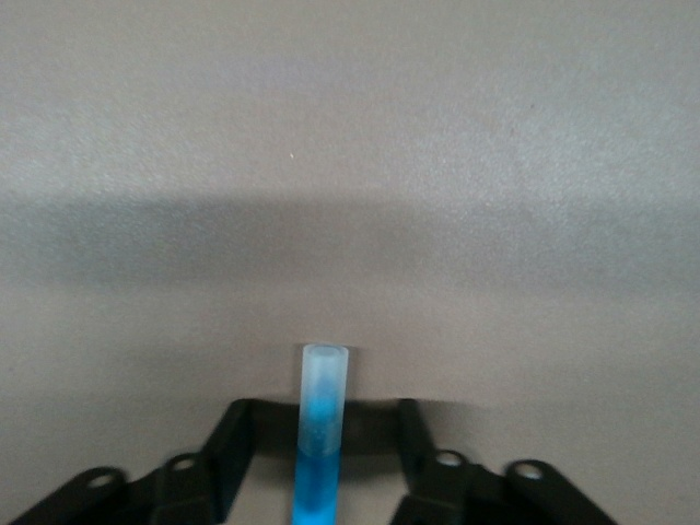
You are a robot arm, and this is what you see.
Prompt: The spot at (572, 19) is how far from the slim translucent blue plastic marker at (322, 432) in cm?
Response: 15.4 centimetres.

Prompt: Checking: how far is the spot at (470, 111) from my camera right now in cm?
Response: 13.5 centimetres.

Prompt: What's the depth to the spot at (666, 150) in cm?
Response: 13.6 centimetres.

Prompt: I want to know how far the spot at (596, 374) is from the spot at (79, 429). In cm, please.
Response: 18.6 centimetres.

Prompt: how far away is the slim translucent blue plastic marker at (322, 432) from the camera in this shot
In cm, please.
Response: 13.9 centimetres.

